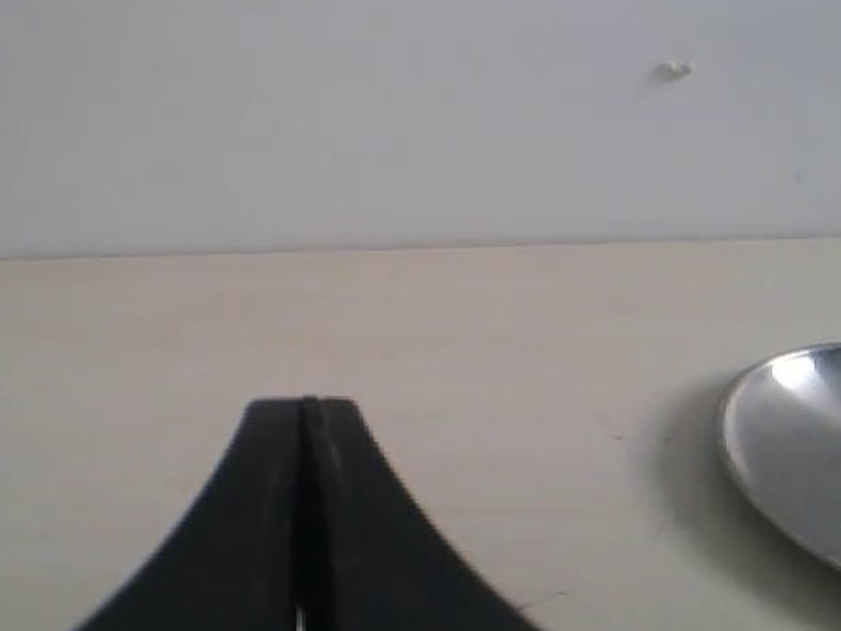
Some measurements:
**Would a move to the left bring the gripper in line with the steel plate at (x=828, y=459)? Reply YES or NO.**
NO

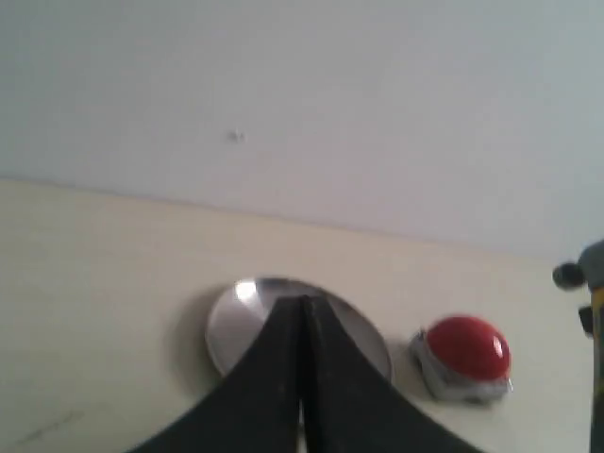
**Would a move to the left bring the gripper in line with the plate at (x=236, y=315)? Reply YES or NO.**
YES

